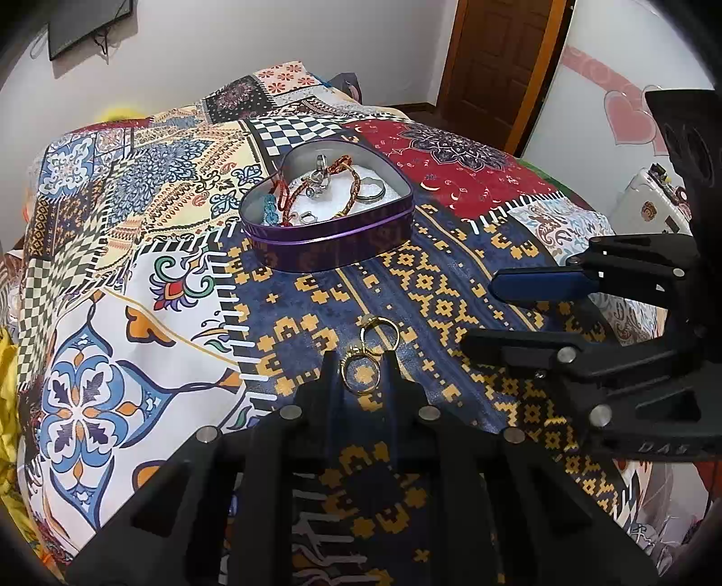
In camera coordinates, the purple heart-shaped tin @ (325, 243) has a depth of 14 cm.
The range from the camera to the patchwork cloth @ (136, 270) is 13 cm.
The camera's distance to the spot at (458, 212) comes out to 18 cm.
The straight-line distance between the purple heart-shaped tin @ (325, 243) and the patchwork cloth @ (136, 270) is 13 cm.
